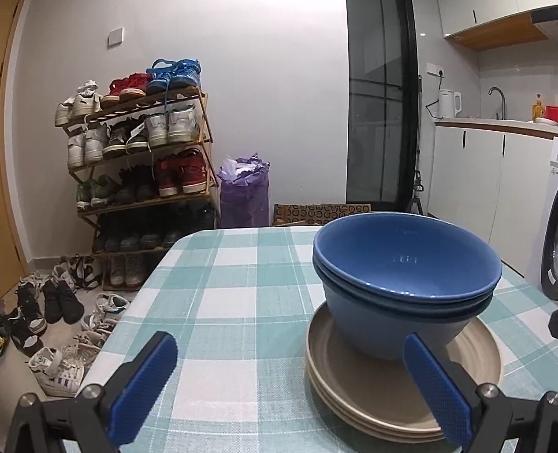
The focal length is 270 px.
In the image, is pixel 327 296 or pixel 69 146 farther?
pixel 69 146

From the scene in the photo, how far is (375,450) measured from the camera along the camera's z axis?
14.4 cm

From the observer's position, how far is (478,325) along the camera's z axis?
8.65 inches

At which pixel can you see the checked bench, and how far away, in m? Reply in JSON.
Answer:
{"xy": [222, 296], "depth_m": 0.367}

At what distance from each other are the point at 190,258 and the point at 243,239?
0.127 metres

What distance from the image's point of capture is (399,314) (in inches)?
5.96

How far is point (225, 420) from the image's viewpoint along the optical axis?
179 mm

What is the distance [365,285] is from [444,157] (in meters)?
2.111

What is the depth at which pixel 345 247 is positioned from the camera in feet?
0.878

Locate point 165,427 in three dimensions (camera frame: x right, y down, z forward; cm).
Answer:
(-9.9, 16.4, 16.5)

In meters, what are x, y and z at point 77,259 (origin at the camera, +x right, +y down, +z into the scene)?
(-1.117, 0.148, 1.186)

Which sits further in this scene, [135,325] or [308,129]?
[308,129]

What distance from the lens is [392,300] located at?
0.492 ft

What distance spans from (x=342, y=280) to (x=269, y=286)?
0.229 meters

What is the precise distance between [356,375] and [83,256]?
1504 mm

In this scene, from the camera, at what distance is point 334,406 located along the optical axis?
16.2 cm

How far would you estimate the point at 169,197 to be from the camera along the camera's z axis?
1.040 m

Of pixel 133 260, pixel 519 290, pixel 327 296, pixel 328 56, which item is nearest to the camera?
pixel 327 296
